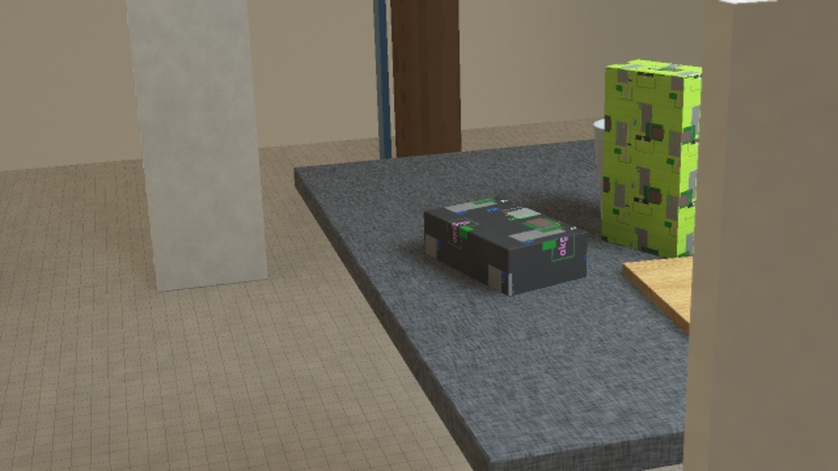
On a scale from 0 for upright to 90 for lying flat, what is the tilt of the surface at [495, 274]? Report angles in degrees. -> 0 deg
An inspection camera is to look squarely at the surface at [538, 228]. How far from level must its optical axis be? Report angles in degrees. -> 90 deg
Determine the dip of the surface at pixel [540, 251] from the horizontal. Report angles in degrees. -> 90 deg
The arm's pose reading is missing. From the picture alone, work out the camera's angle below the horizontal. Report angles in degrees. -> 18 deg
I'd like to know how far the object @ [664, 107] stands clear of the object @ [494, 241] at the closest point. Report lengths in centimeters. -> 8.6 cm
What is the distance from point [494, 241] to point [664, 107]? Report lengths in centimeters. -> 22.3 cm
